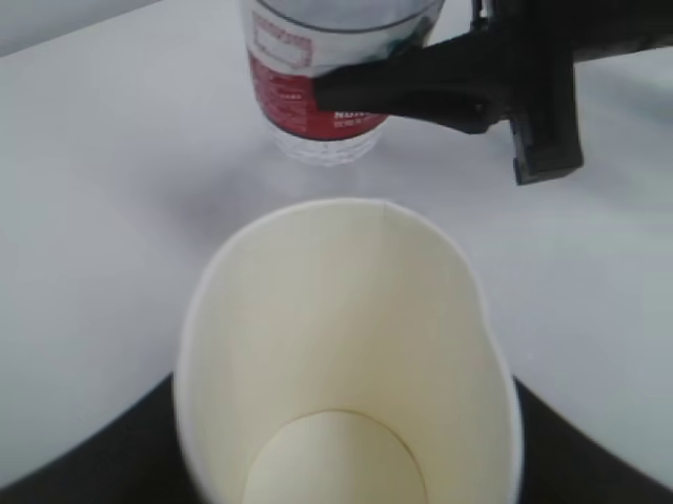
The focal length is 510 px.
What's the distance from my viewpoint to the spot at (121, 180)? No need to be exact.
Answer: I'd say 29 cm.
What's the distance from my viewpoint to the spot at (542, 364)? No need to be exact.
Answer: I'd say 24 cm.
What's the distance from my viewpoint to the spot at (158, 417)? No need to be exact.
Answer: I'd say 9 cm.
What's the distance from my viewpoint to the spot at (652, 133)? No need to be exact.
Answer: I'd say 37 cm.
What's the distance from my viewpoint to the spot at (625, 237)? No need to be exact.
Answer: I'd say 30 cm.
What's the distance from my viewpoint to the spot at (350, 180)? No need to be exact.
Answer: I'd say 31 cm.
